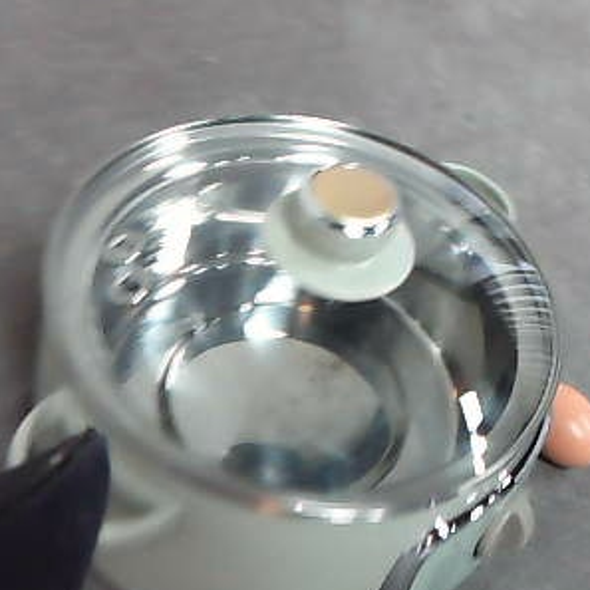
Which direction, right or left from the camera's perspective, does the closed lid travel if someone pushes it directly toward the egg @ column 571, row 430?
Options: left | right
right

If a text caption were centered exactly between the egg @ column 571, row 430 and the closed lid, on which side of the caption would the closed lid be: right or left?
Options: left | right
left

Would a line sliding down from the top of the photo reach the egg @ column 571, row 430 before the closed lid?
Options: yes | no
no

